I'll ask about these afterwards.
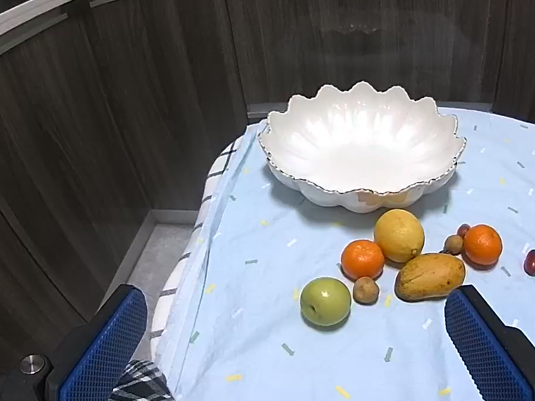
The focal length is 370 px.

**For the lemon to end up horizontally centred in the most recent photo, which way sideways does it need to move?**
left

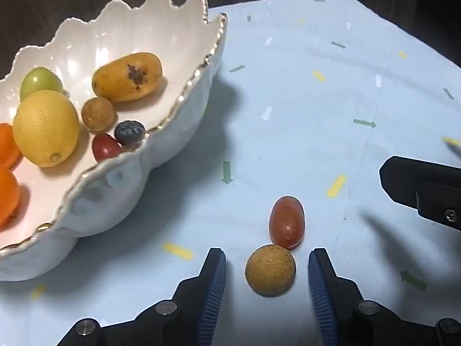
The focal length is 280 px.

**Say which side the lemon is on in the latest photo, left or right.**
left

